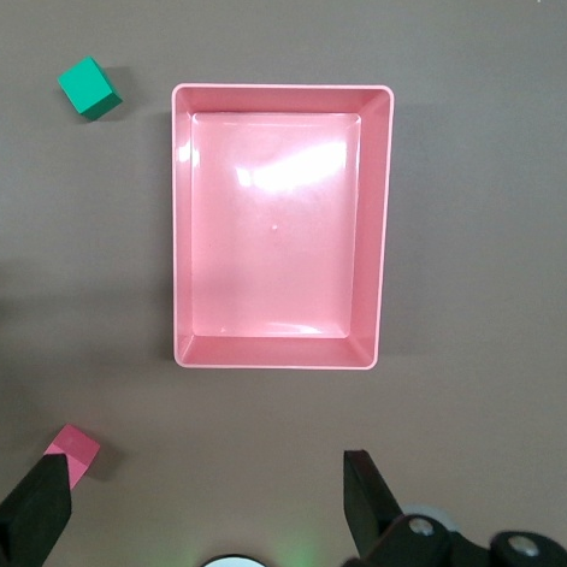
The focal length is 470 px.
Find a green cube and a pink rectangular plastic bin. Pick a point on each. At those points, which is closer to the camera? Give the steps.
Green cube: pixel (88, 88), depth ≈ 55.1 cm
Pink rectangular plastic bin: pixel (281, 166), depth ≈ 60.7 cm
Depths: 55.1 < 60.7
Answer: green cube
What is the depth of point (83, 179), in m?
0.615
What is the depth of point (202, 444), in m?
0.684
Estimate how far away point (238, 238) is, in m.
0.626
